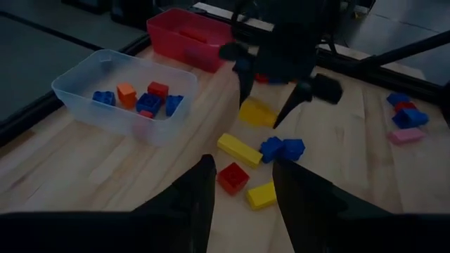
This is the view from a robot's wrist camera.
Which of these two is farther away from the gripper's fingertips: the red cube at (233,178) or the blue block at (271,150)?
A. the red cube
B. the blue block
B
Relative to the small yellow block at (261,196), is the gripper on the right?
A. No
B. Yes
A
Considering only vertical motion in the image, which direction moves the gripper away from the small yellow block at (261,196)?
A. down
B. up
B
